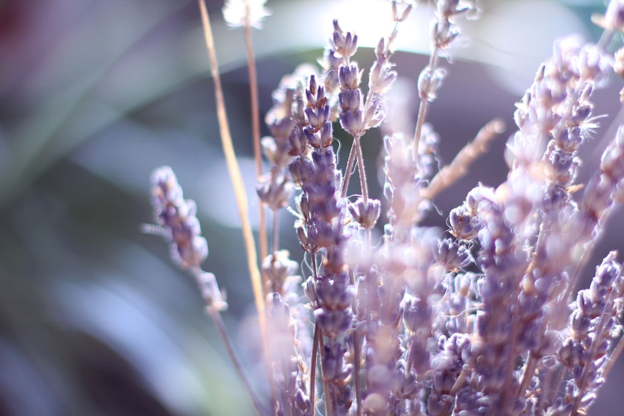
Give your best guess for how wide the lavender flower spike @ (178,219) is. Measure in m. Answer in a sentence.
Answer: Width-wise, the lavender flower spike @ (178,219) comes in at 0.012 m.
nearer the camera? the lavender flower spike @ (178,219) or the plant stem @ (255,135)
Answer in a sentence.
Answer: Checking the lavender flower spike @ (178,219) against the plant stem @ (255,135), the one with less depth is the lavender flower spike.
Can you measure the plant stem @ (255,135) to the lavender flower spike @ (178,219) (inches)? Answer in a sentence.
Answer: The distance separating the plant stem @ (255,135) and the lavender flower spike @ (178,219) is roughly 2.0 in.
